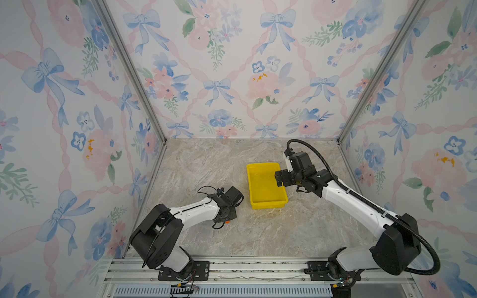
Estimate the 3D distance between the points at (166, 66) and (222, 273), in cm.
97.1
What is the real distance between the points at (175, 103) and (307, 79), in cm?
72.5
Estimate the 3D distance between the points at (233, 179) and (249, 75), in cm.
54.9
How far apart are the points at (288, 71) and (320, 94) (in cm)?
23.4
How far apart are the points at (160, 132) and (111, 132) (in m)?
0.42
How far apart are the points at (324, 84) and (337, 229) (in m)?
0.73
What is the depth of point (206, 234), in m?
0.85
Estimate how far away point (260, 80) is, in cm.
95.6
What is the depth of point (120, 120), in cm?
83.4
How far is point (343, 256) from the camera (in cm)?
62.4
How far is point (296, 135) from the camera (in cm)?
124.6
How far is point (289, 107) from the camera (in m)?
1.08
